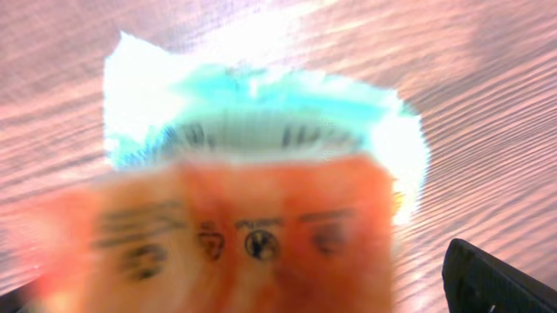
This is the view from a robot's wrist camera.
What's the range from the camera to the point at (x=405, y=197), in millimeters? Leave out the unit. 182
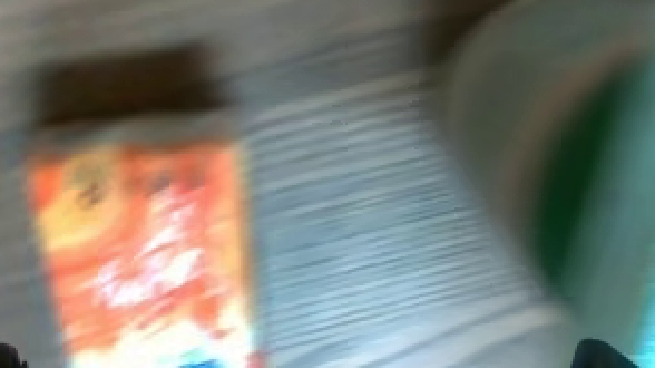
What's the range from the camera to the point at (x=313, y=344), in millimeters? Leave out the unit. 222
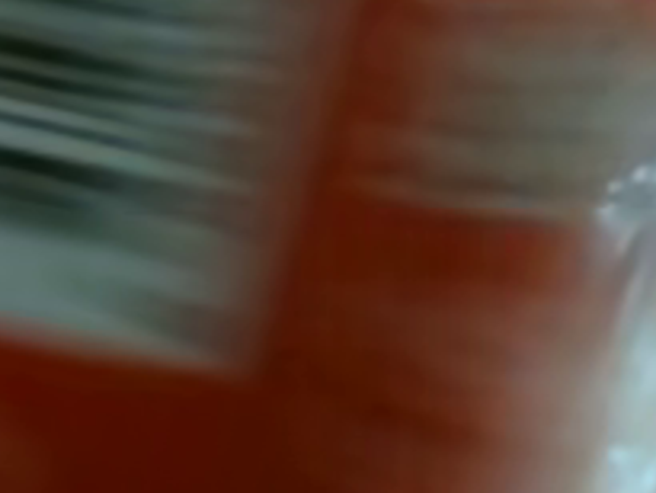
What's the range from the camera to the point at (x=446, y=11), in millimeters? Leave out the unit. 97
